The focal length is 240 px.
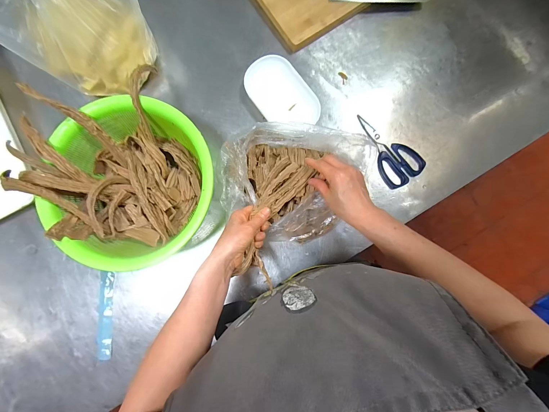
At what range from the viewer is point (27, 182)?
1.234 feet

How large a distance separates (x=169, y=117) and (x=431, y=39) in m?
0.560

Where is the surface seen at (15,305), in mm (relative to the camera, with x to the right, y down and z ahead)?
(-501, 193, 471)

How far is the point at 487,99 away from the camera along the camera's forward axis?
1.668 feet

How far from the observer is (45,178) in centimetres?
39.3

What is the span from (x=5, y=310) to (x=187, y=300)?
1.461 feet

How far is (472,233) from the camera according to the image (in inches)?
48.79

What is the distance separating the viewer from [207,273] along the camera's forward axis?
337 mm

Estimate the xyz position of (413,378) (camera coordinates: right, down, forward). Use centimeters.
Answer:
(8.4, 10.5, 14.8)

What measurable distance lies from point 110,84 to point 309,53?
0.414 meters

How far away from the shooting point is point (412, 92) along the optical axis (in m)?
0.507

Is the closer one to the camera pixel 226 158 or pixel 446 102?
pixel 226 158

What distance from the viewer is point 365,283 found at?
8.70 inches

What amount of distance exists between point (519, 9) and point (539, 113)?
9.47 inches

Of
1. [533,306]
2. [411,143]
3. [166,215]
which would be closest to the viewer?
[166,215]

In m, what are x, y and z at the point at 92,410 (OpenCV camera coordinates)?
(-0.351, 0.393, 0.469)

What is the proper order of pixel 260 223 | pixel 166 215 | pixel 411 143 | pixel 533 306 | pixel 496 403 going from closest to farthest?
pixel 496 403 < pixel 260 223 < pixel 166 215 < pixel 411 143 < pixel 533 306

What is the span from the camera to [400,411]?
0.448 feet

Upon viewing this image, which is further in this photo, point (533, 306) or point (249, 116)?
point (533, 306)

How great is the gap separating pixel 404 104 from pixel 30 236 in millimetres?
805

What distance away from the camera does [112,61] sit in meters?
0.470

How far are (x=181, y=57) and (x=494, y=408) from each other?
68.7cm

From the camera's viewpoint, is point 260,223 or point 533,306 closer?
point 260,223
